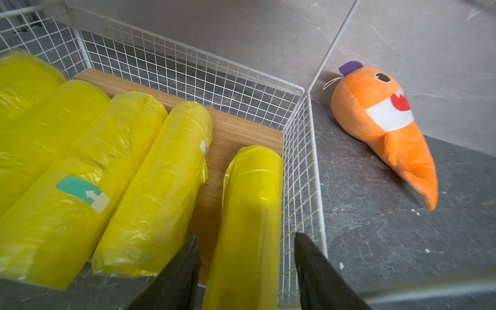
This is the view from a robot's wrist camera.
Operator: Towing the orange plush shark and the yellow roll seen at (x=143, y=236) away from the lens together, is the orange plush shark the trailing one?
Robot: no
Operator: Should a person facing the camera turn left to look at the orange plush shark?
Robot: yes
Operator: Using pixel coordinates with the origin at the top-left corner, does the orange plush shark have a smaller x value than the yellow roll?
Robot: no
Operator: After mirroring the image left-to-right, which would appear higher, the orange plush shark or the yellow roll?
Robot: the orange plush shark
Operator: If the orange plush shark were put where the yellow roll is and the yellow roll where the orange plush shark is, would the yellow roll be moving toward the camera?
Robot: no
